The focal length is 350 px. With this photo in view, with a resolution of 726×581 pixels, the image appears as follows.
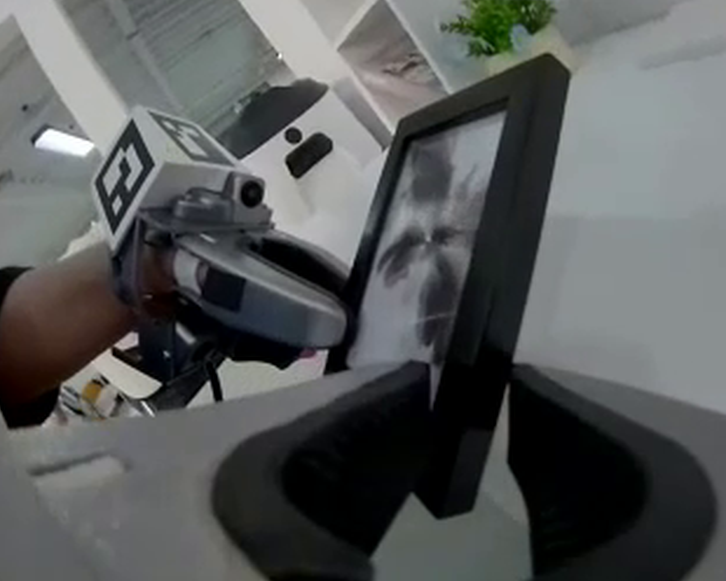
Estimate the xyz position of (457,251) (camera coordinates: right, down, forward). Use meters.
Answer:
(0.032, -0.013, 0.120)

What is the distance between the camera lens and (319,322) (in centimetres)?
17.4

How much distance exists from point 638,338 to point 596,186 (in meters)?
0.128

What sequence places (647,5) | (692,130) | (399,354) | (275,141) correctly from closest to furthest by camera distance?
1. (399,354)
2. (692,130)
3. (647,5)
4. (275,141)

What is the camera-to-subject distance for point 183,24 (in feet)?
9.067

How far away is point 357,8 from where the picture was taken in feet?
2.077

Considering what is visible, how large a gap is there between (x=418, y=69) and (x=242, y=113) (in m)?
0.675

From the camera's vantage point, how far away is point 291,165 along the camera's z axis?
1.074 metres

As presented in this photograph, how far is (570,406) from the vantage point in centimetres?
7.6

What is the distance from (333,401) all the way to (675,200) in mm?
209

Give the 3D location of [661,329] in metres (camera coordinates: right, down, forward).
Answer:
(0.133, 0.026, 0.129)

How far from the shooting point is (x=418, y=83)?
21.73 inches

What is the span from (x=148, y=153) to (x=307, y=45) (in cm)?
140.4

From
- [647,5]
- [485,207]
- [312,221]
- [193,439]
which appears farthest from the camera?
[312,221]

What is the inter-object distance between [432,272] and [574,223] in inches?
5.57

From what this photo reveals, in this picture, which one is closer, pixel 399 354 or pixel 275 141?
pixel 399 354

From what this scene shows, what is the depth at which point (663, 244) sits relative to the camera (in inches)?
5.70

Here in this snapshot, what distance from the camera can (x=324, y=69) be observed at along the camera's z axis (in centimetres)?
130.6

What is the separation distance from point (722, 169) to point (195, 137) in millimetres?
350

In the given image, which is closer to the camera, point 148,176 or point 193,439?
point 193,439

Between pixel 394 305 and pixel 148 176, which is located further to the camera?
pixel 148 176

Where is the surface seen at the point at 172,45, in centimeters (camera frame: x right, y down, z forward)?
(-206.5, -223.0, 295.4)

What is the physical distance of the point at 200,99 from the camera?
169.18 inches
